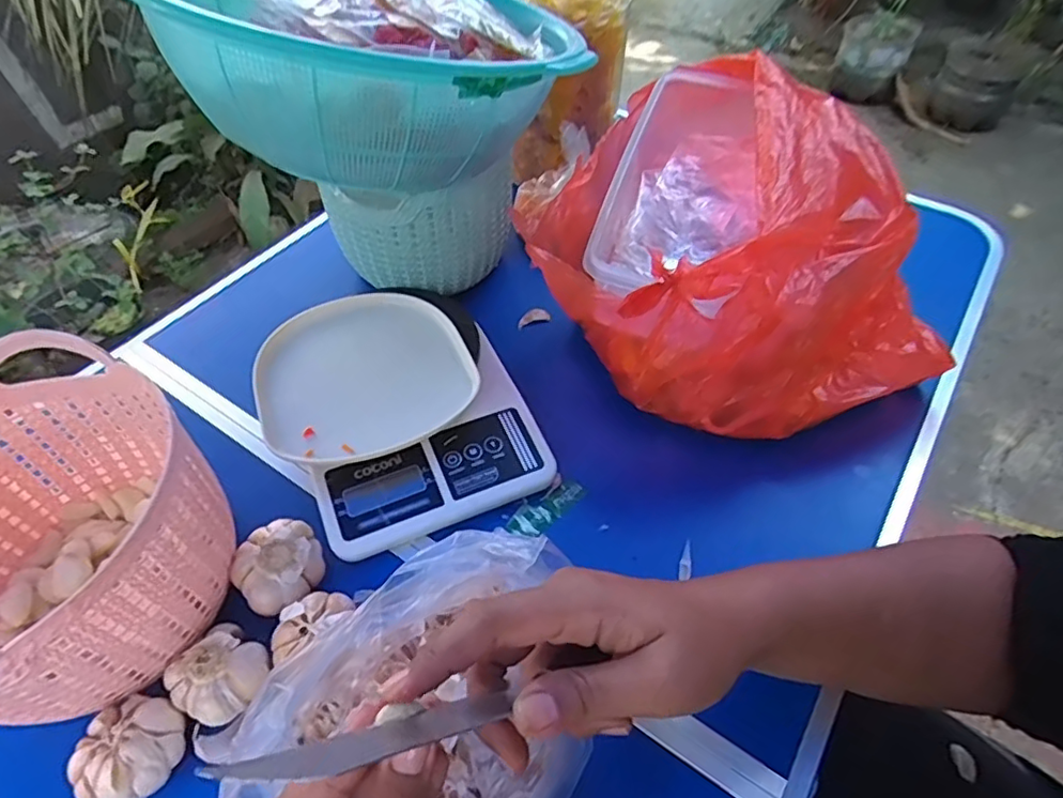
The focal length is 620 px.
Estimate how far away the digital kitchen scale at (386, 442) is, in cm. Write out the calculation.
Endpoints: (271, 453), (502, 363)
True size ≈ 18.0 cm
Size in the image = √((502 - 271)² + (453 - 363)²) = 248 px
Distance from the camera = focal length × true size / size in the image = 620 × 18.0 / 248 = 45.0 cm
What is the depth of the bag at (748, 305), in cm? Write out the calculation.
Endpoints: (644, 86), (812, 427)
True size ≈ 29.3 cm
Size in the image = √((812 - 644)² + (427 - 86)²) = 380 px
Distance from the camera = focal length × true size / size in the image = 620 × 29.3 / 380 = 47.8 cm
